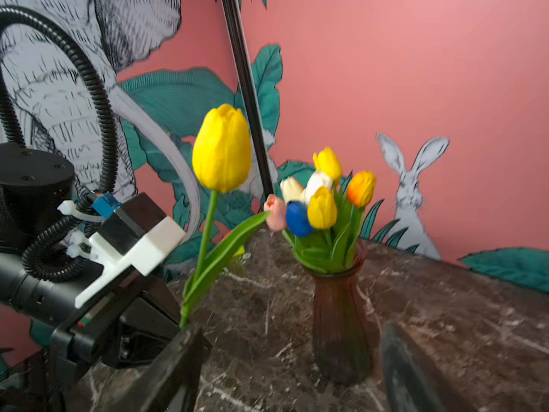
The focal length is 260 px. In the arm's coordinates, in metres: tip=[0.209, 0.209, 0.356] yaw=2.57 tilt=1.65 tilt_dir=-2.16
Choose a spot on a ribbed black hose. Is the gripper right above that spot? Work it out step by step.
Ribbed black hose: pixel (8, 15)
Where the gripper would land: below the image
Gap right in the image ≈ -0.140 m
Gap up in the image ≈ 0.107 m
Image right, in the arm's axes = (cos(yaw), sin(yaw)) = (cos(2.57), sin(2.57)) = (-0.841, 0.541)
Image up, in the arm's axes = (-sin(yaw), cos(yaw)) = (-0.541, -0.841)
Move = gap right · image right + gap up · image up = -0.140 · (-0.841, 0.541) + 0.107 · (-0.541, -0.841) = (0.060, -0.166) m
Target = tip + move = (0.209, 0.209) + (0.060, -0.166) = (0.269, 0.043) m
Length of the move = √(0.060² + (-0.166)²) = 0.177 m
Lined up (within 0.02 m)? 0.177 ≥ 0.02, so no
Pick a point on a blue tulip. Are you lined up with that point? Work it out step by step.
Blue tulip: pixel (296, 216)
Where the gripper would land: below the image
Gap right in the image ≈ -0.005 m
Gap up in the image ≈ 0.199 m
Image right, in the arm's axes = (cos(yaw), sin(yaw)) = (cos(2.57), sin(2.57)) = (-0.841, 0.541)
Image up, in the arm's axes = (-sin(yaw), cos(yaw)) = (-0.541, -0.841)
Move = gap right · image right + gap up · image up = -0.005 · (-0.841, 0.541) + 0.199 · (-0.541, -0.841) = (-0.103, -0.170) m
Target = tip + move = (0.209, 0.209) + (-0.103, -0.170) = (0.106, 0.039) m
Length of the move = √((-0.103)² + (-0.170)²) = 0.199 m
Lined up (within 0.02 m)? 0.199 ≥ 0.02, so no
